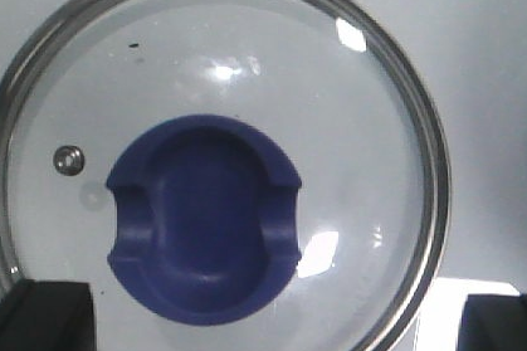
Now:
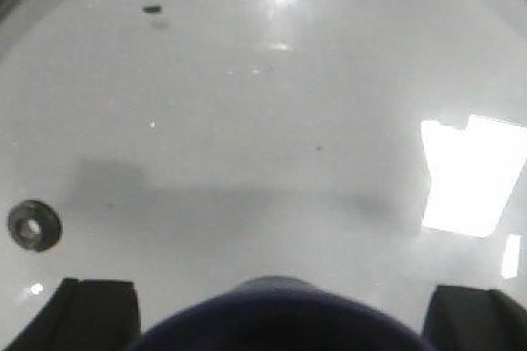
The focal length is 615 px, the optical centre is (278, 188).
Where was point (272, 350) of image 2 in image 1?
[197, 165]
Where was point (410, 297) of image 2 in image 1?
[311, 215]
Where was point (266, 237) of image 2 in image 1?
hidden
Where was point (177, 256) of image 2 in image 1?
hidden
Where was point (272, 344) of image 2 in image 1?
[197, 161]
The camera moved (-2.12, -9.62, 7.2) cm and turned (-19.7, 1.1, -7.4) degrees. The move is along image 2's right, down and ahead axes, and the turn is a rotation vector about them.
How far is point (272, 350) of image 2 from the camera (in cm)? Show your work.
In image 1: (197, 165)
Lens distortion: small
With the camera's turn undone = (197, 165) rotated by (19.7, -1.1, 7.4) degrees = (196, -71)
Parallax in y = -71 - 350 = -421 px
Pixels from centre = -71 - 188 = -259 px
Depth = (focal length * move down - pixels from centre * move ahead) / parallax = (615 * (-9.62) - (-259) * 7.2) / (-421) = (-5916.3 - (-1864.8)) / (-421) = -4051.5 / (-421) = 9.6 cm
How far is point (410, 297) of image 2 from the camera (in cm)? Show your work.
In image 1: (311, 215)
Lens distortion: small
With the camera's turn undone = (311, 215) rotated by (19.7, -1.1, 7.4) degrees = (311, 2)
Parallax in y = 2 - 297 = -295 px
Pixels from centre = 2 - 188 = -186 px
Depth = (focal length * move down - pixels from centre * move ahead) / parallax = (615 * (-9.62) - (-186) * 7.2) / (-295) = (-5916.3 - (-1339.2)) / (-295) = -4577.1 / (-295) = 15.5 cm
